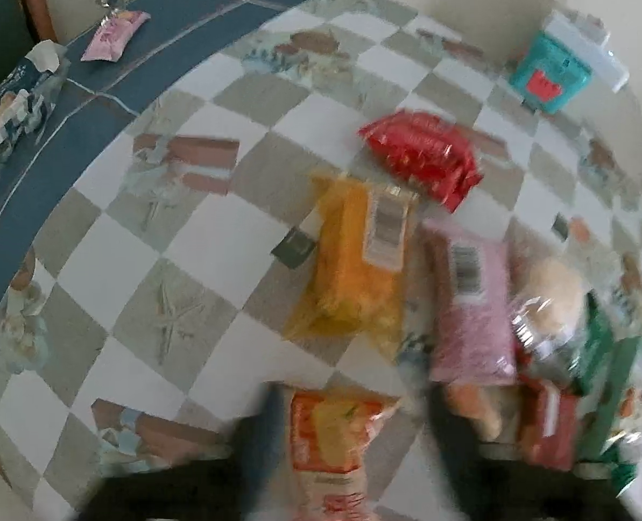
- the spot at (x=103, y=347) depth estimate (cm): 17.3
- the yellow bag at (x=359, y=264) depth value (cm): 16.6
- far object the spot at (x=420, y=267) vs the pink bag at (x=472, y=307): spot at (x=420, y=267)
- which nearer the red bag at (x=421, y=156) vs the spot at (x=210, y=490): spot at (x=210, y=490)
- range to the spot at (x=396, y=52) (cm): 30.5
